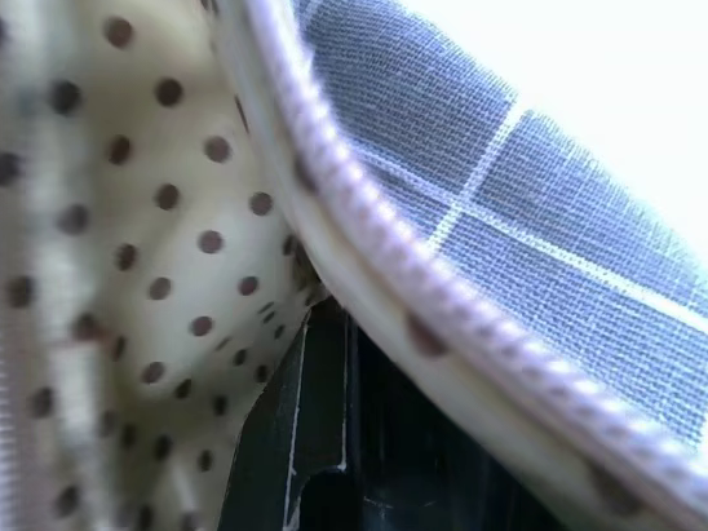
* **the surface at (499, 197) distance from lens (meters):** 0.066
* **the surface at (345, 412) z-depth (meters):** 0.061
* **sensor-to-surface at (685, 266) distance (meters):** 0.067
